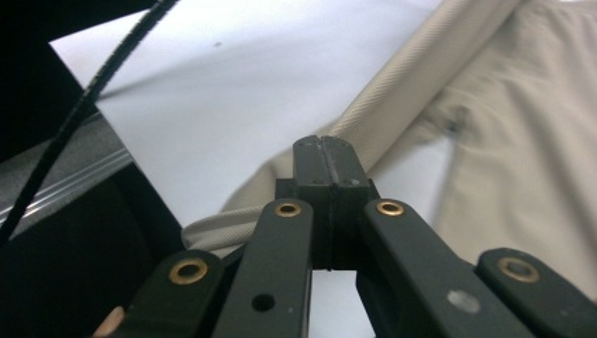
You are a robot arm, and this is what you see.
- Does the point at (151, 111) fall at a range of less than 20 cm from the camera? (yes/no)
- no
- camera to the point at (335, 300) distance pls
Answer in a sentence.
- The point at (335, 300) appears at a camera distance of 15.0 cm.
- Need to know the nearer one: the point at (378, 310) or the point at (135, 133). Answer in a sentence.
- Comparing the point at (378, 310) and the point at (135, 133), the smaller distance from the camera belongs to the point at (378, 310).
